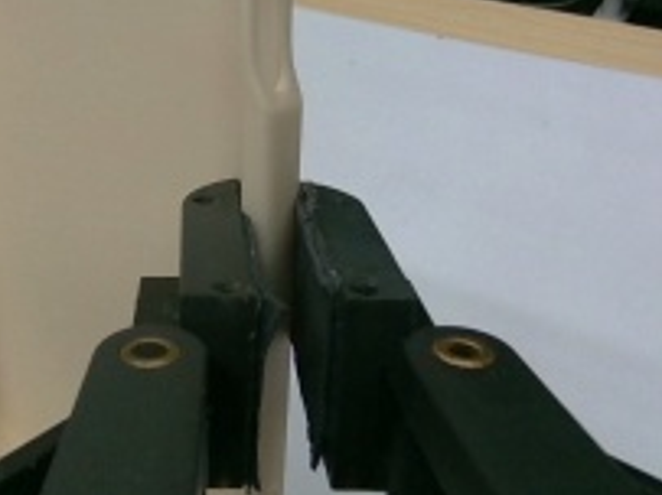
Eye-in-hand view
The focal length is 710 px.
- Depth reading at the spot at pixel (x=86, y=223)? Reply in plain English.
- Maybe 11.8 centimetres.
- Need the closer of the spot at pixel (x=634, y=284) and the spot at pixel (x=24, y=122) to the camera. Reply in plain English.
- The spot at pixel (x=24, y=122), I think.
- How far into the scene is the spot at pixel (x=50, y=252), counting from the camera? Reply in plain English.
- Depth: 12.5 centimetres.
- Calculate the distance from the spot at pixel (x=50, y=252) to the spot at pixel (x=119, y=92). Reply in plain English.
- Around 3.7 centimetres.
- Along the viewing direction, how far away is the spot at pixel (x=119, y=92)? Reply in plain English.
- It's 10.5 centimetres away.
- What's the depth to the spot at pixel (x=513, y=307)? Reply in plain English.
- The spot at pixel (x=513, y=307) sits about 29.3 centimetres away.
